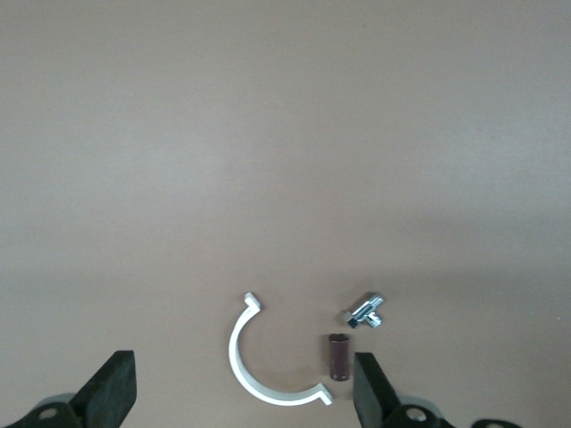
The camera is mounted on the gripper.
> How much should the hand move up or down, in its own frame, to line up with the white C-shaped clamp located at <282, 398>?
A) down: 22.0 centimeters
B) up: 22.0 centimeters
A
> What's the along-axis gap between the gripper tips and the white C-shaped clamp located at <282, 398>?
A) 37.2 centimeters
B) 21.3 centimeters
A
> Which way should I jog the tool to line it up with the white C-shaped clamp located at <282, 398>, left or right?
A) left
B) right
B
